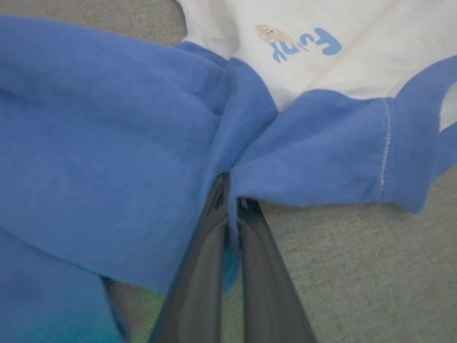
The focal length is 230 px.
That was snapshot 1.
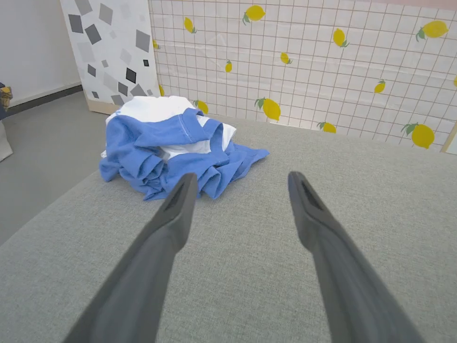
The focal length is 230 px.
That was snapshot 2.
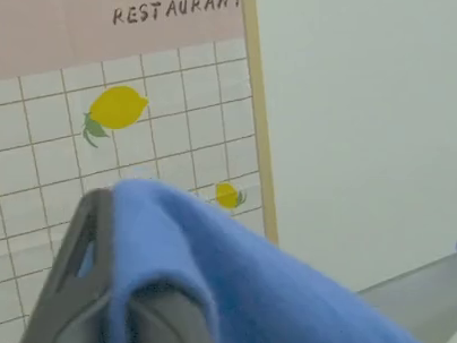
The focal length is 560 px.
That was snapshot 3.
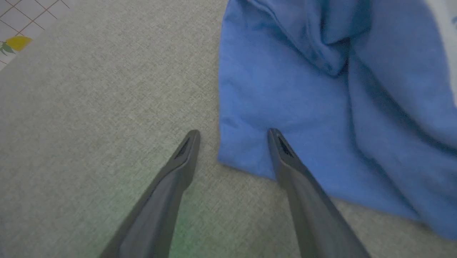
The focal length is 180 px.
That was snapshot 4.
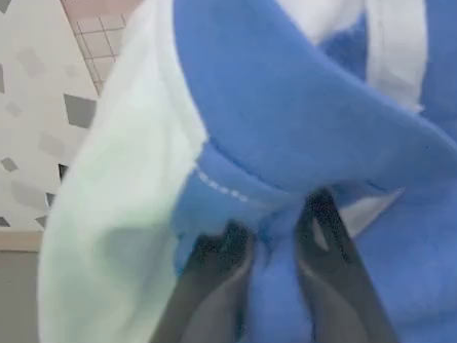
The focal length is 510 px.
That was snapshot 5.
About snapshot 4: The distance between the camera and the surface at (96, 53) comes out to 11.2 centimeters.
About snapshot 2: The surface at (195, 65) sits 101.0 centimeters from the camera.
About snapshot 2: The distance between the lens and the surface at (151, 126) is 30.0 centimeters.
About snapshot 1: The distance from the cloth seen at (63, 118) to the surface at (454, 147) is 20.6 centimeters.
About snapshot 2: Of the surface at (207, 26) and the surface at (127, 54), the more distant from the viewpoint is the surface at (127, 54).
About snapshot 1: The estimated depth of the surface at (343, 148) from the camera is 10.1 centimeters.
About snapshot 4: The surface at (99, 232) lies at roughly 8.1 centimeters from the camera.
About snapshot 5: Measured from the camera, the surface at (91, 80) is 99.4 centimeters away.
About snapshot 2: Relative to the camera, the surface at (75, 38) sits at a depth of 113.4 centimeters.
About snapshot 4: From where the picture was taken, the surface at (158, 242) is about 5.5 centimeters away.
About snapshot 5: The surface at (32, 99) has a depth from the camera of 106.7 centimeters.
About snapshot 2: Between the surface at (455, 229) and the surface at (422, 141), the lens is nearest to the surface at (455, 229).
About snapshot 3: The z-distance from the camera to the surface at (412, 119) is 115.0 centimeters.
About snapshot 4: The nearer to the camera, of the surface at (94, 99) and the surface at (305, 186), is the surface at (305, 186).
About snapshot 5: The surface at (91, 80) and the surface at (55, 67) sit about 8.1 centimeters from each other.
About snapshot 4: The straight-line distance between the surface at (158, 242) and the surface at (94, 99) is 9.0 centimeters.
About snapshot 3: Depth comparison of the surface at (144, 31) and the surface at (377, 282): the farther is the surface at (377, 282).
